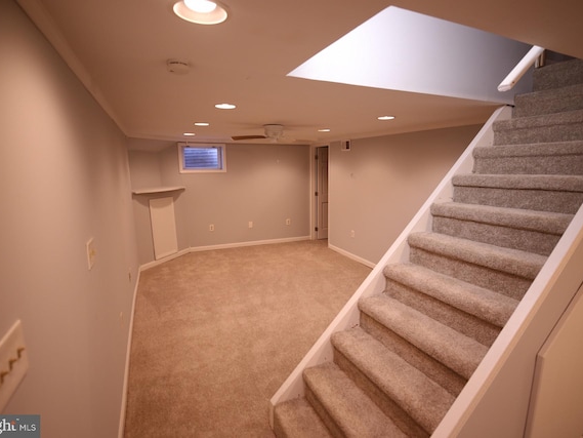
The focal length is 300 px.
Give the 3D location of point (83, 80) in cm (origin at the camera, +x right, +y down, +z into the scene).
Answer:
(-106, -71, 158)

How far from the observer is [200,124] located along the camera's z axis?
3.42 metres

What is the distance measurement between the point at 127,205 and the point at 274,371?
8.53 feet

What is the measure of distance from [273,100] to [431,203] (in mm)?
1343

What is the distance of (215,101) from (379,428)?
2.21 m

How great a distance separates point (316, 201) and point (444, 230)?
467 centimetres

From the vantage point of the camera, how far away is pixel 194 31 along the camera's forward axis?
1.08 meters

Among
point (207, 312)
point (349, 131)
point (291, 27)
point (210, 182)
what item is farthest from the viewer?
point (210, 182)

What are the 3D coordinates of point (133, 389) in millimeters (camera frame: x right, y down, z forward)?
(-1220, 1317, 2377)

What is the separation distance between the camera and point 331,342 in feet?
6.47

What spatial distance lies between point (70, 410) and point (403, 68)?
228cm

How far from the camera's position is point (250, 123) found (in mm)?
3318

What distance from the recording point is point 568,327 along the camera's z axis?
51.3 inches

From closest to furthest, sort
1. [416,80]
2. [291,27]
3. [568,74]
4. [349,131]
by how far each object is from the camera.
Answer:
[291,27] → [416,80] → [568,74] → [349,131]

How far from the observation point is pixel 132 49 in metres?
1.25

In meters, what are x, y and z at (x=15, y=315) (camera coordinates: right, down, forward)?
(-0.65, 0.23, 0.73)

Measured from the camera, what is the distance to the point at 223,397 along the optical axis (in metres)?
2.29

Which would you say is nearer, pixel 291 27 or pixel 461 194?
pixel 291 27

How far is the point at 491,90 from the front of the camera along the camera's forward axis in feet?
7.54

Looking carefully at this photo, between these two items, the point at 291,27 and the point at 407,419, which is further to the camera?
the point at 407,419

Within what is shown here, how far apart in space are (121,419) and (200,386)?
57 cm

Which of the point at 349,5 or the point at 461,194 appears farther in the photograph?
the point at 461,194

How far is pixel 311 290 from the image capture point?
4.13m
